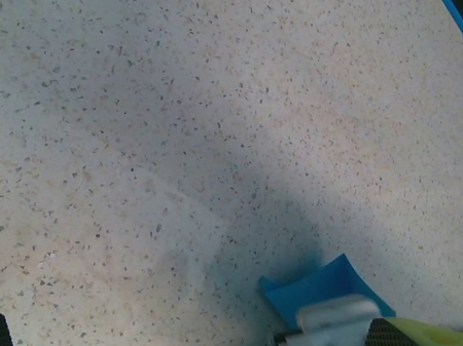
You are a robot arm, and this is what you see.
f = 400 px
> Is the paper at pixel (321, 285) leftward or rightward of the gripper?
right
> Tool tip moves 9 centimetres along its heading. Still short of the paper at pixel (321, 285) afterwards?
yes
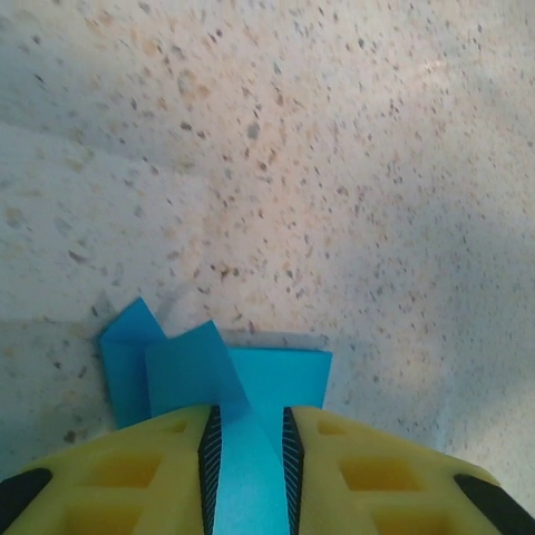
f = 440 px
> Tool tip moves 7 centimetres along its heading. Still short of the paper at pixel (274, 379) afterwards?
no
